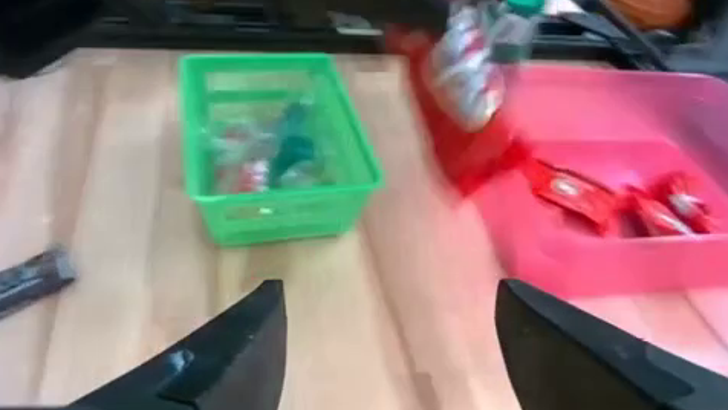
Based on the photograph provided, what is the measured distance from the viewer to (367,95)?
18.25 inches

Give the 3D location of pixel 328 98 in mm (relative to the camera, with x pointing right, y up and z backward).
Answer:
(-27, 80, -377)

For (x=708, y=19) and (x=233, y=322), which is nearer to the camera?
(x=233, y=322)

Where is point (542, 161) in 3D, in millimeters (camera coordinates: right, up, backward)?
(143, 35, -402)

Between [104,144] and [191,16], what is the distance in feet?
0.552

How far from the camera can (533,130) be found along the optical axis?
17.65 inches

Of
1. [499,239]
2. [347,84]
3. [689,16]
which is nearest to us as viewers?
[499,239]

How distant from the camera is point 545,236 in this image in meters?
0.280

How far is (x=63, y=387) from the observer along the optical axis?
0.237 meters

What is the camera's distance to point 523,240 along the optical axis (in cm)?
30.4

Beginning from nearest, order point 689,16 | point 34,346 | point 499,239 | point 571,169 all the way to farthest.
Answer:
1. point 34,346
2. point 499,239
3. point 571,169
4. point 689,16

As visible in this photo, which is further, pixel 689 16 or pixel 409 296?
pixel 689 16

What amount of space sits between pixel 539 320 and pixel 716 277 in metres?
0.328

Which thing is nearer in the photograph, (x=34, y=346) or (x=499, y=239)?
(x=34, y=346)

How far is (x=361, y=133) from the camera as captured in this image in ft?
1.060

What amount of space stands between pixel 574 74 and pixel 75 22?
1.239ft

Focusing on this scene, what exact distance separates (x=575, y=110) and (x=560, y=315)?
40.1 cm

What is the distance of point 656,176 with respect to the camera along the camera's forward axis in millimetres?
435

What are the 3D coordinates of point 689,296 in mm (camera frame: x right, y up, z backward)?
(226, -63, -344)

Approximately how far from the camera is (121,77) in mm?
425

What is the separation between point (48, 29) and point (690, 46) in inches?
127.50

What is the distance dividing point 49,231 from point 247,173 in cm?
12.5

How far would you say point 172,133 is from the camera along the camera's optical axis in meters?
0.383
